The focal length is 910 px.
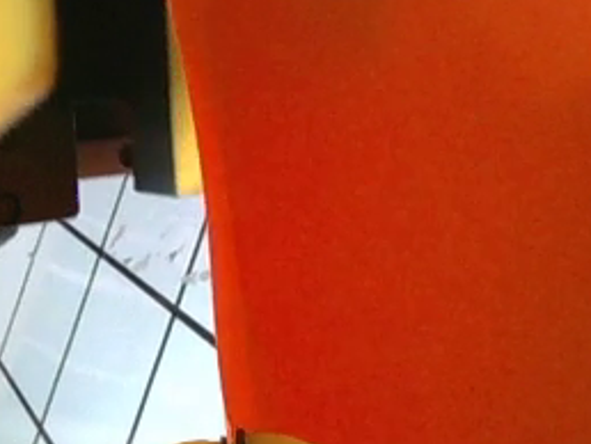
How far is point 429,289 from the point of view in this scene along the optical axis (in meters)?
0.143

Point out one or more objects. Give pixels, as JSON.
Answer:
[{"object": "orange paper", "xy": [424, 127]}]

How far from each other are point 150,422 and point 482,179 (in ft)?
0.899

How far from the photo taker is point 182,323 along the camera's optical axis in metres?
0.388

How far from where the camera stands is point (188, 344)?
378 millimetres

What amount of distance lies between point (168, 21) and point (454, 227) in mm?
71

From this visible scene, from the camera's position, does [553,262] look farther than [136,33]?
No

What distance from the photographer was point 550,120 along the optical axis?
15.4 centimetres

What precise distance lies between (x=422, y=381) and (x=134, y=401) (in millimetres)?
281

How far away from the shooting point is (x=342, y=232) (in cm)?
13.5

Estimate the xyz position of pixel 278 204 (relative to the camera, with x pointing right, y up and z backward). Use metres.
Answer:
(-0.003, 0.003, -0.130)

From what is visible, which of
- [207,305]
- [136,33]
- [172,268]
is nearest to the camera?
[136,33]

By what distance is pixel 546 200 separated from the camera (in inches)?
6.07

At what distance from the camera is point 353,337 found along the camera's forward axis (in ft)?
0.449

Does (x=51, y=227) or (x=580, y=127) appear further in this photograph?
(x=51, y=227)

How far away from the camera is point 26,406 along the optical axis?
50.8 cm

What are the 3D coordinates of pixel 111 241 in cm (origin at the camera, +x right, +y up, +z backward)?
(-9.7, -1.0, -46.8)

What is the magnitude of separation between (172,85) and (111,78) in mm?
16
